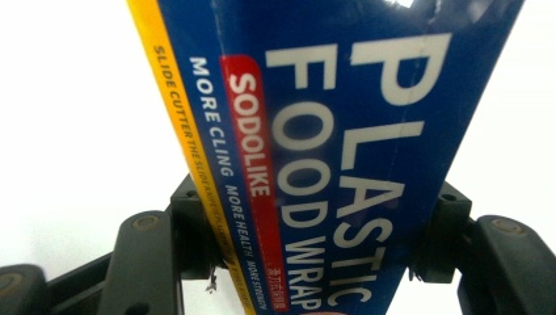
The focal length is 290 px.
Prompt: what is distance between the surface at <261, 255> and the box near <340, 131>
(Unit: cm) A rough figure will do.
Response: 4 cm

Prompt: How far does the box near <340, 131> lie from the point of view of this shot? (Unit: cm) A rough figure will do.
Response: 6 cm

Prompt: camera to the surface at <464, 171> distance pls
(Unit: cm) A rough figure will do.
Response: 22 cm

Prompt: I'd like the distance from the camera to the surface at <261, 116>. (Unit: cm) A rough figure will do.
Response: 5 cm

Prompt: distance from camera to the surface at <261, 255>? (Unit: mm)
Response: 78 mm

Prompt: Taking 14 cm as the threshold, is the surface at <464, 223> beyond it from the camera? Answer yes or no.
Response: No

